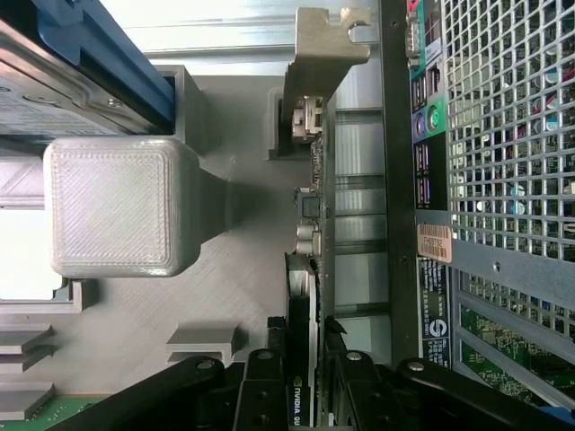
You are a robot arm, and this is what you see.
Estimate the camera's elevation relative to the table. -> 21.3 cm
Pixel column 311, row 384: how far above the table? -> 8.6 cm
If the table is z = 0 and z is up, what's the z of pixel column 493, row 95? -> 8.9 cm
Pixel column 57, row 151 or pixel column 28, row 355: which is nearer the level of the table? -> pixel column 28, row 355
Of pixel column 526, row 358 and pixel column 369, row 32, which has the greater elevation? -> pixel column 526, row 358
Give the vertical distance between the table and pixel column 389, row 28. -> 1.6 cm
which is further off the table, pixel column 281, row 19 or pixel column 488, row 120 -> pixel column 488, row 120
